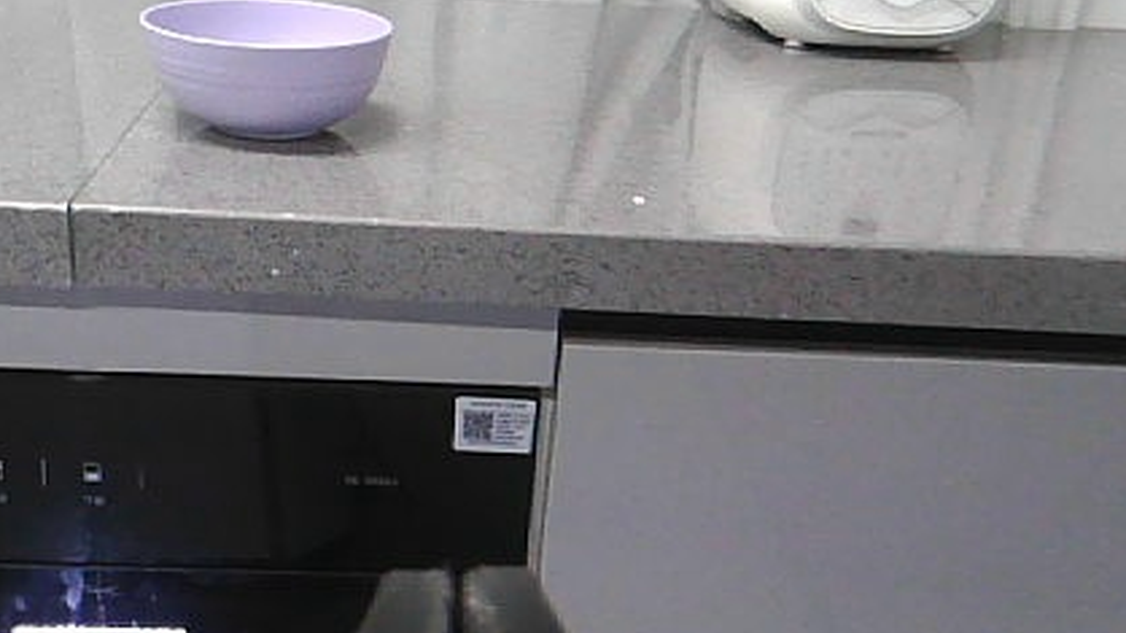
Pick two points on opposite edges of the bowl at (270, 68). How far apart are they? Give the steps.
Physical size ≈ 11.3 cm
Opposite edges: (157, 68), (381, 68)
Apparent size = 381 - 157 = 224 px
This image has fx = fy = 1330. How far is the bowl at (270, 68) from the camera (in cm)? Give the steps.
Distance from the camera = focal length · physical size / apparent size = 1330 · 11.3 / 224 = 67.1 cm
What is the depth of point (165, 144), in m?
0.69
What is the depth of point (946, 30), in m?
1.00
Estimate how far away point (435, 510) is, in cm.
68.1
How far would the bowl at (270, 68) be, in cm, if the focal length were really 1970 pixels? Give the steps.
Distance from the camera = focal length · physical size / apparent size = 1970 · 11.3 / 224 = 99.4 cm
